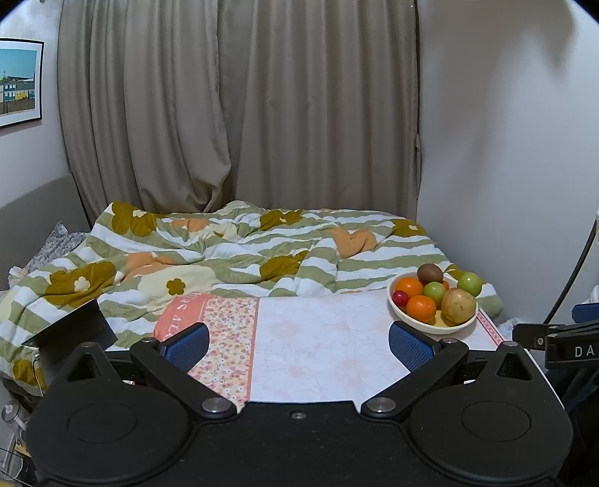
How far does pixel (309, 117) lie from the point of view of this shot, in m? 1.421 m
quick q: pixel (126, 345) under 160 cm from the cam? yes
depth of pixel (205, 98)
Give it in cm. 121.2 cm
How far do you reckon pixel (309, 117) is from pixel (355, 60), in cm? 43.7 cm
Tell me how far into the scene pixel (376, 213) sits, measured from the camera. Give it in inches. 60.1 in
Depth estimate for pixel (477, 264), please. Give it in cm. 107.3 cm
